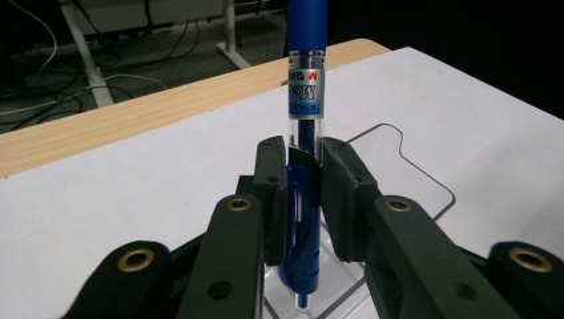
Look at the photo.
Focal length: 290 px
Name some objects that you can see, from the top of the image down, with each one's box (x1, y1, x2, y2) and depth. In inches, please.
- white paper sheet: [0, 49, 564, 318], 13.0 in
- black cable: [1, 86, 57, 101], 53.0 in

